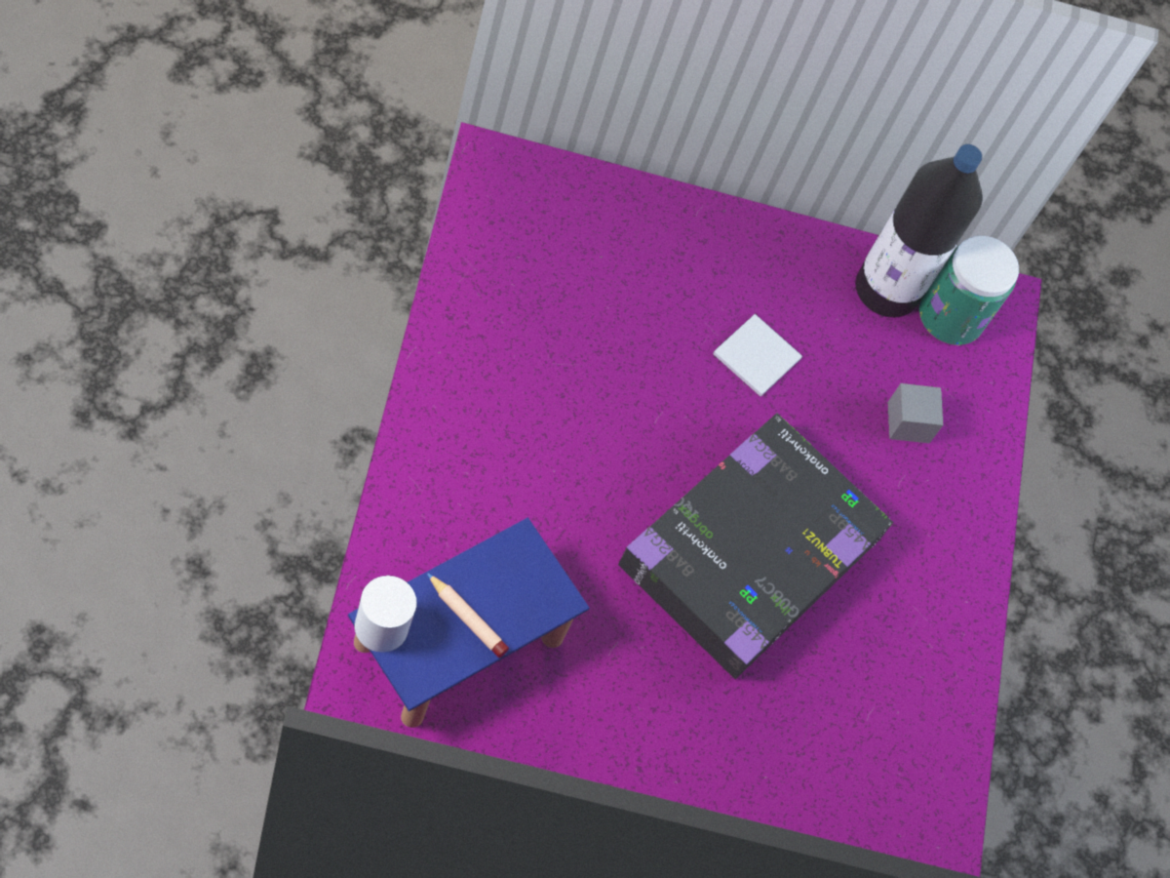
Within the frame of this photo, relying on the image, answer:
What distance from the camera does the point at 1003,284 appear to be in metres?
2.669

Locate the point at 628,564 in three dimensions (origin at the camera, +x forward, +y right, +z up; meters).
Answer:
(2.531, 0.051, -0.147)

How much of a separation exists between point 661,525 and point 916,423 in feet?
1.202

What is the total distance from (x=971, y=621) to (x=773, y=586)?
0.267m

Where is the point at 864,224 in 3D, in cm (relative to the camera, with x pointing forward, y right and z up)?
(309.9, 40.0, 30.7)

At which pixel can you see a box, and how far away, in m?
(755, 544), 2.539 m

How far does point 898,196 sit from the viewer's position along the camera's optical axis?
302.5 cm

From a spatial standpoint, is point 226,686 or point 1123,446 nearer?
point 226,686

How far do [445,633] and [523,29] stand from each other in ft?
2.952

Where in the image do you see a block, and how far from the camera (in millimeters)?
(915, 413), 2663 millimeters

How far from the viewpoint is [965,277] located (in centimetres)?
266.3

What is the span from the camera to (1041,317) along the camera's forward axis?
3.939 meters

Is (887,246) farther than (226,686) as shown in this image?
No

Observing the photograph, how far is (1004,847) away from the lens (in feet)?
11.371

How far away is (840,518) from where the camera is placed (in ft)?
8.452

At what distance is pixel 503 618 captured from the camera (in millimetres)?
2397

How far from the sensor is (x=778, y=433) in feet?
8.569

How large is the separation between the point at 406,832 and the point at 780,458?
667mm

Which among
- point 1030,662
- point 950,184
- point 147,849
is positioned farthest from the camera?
point 1030,662
